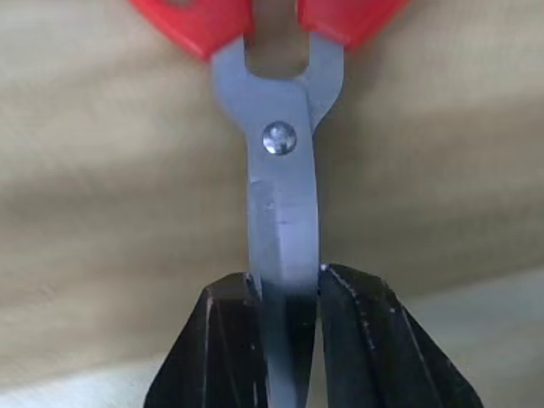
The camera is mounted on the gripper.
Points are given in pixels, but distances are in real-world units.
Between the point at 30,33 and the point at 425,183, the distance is 8.5 cm.
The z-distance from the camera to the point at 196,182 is 11.5 cm.
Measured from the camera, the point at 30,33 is 11.0 cm away.
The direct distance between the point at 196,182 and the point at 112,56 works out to 3.0 cm.
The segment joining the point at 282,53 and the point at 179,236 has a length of 4.2 cm.
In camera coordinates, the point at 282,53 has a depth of 11.5 cm.
